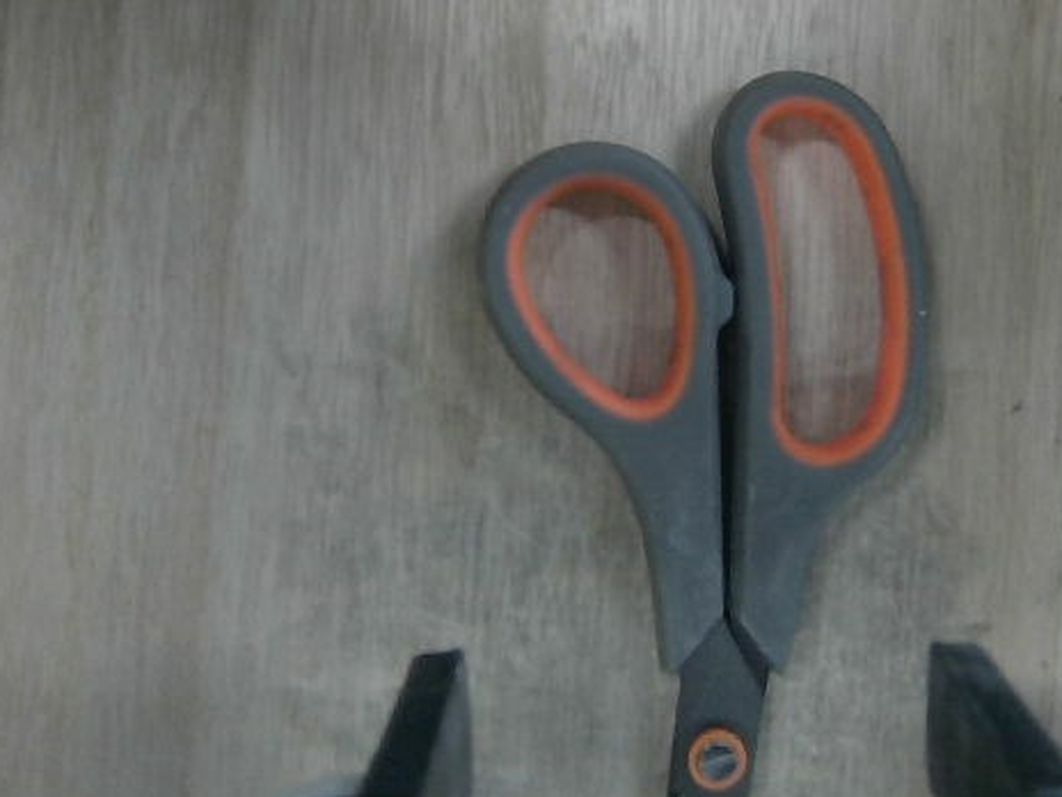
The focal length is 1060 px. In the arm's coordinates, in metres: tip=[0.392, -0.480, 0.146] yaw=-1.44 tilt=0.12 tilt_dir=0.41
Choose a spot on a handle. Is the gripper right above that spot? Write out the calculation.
Handle: pixel (790, 477)
Spot straight below the gripper: (691, 649)
Offset right in the picture: about 0.018 m
Offset up in the picture: about 0.030 m
Picture right, in the arm's axes = (cos(yaw), sin(yaw)) = (cos(-1.44), sin(-1.44)) = (0.130, -0.991)
Picture up, in the arm's axes = (-sin(yaw), cos(yaw)) = (0.991, 0.130)
Move = offset right * picture right + offset up * picture up = 0.018 * (0.130, -0.991) + 0.030 * (0.991, 0.130) = (0.032, -0.014) m
New position = tip + move = (0.392, -0.480) + (0.032, -0.014) = (0.424, -0.494) m
Distance to move = sqrt(0.032^2 + (-0.014)^2) = 0.035 m
Lined up (within 0.02 m)? 0.035 >= 0.02, so no
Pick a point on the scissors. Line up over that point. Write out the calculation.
Scissors: pixel (735, 493)
Spot straight below the gripper: (691, 649)
Offset right in the picture: about 0.009 m
Offset up in the picture: about 0.027 m
Picture right, in the arm's axes = (cos(yaw), sin(yaw)) = (cos(-1.44), sin(-1.44)) = (0.130, -0.991)
Picture up, in the arm's axes = (-sin(yaw), cos(yaw)) = (0.991, 0.130)
Move = offset right * picture right + offset up * picture up = 0.009 * (0.130, -0.991) + 0.027 * (0.991, 0.130) = (0.028, -0.005) m
New position = tip + move = (0.392, -0.480) + (0.028, -0.005) = (0.420, -0.485) m
Distance to move = sqrt(0.028^2 + (-0.005)^2) = 0.028 m
Lined up before the move (within 0.02 m)? 0.028 >= 0.02, so no
